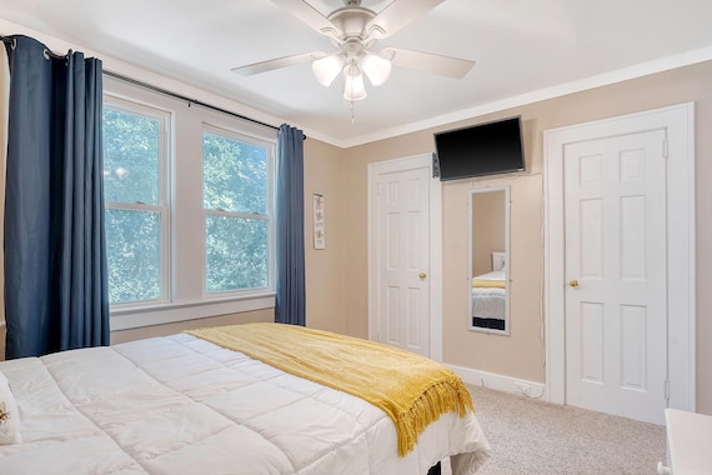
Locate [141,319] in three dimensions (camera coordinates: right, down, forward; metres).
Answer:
(-1.53, 0.58, 2.53)

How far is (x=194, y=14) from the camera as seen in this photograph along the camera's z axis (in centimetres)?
200

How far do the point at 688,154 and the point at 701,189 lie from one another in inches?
9.7

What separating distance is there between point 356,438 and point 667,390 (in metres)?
2.53

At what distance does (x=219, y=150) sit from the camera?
3150 mm

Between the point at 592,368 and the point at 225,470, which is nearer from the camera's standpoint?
the point at 225,470

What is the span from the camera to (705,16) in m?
2.02

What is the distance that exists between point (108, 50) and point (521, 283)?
3483 mm

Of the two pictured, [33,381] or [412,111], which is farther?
[412,111]

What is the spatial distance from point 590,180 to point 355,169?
2326mm

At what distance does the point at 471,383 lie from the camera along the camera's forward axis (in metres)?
3.26

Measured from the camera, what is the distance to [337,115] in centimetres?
349

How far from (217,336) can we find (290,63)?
5.31 feet

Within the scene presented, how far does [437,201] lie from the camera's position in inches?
138

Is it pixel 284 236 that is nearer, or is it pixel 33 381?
pixel 33 381

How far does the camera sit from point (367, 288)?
402 centimetres

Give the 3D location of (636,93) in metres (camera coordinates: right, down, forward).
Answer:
(2.01, -1.03, 2.58)

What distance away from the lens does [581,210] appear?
2778 millimetres

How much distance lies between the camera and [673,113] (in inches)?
96.2

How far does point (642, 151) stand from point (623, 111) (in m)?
0.33

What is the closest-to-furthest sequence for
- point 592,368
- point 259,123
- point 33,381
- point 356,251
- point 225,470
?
point 225,470 < point 33,381 < point 592,368 < point 259,123 < point 356,251

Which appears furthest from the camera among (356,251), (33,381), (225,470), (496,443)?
(356,251)

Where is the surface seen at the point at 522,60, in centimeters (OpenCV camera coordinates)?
(114, -121, 248)
